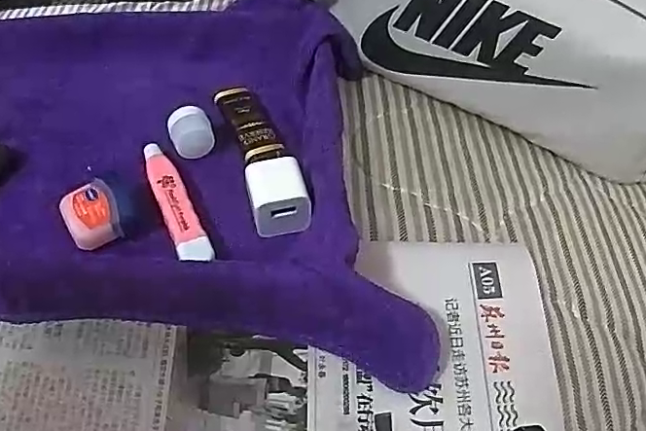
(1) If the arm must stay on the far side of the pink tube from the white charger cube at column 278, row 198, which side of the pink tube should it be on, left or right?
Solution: left
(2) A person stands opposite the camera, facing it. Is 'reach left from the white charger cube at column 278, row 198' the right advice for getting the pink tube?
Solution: no
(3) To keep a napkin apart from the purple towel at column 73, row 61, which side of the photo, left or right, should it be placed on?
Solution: right
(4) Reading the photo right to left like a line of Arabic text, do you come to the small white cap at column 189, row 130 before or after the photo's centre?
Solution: after
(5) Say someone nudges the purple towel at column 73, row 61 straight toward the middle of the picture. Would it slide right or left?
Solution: right
